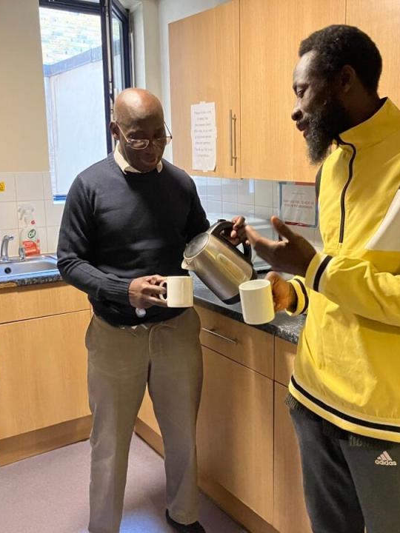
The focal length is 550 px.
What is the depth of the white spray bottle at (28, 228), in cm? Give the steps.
Endpoints: (27, 204), (31, 256)
Physical size ≈ 27.6 cm
Apparent size = sqrt((31 - 27)^2 + (256 - 204)^2) = 52 px
Distance = focal length * physical size / apparent size = 550 * 27.6 / 52 = 291.9 cm
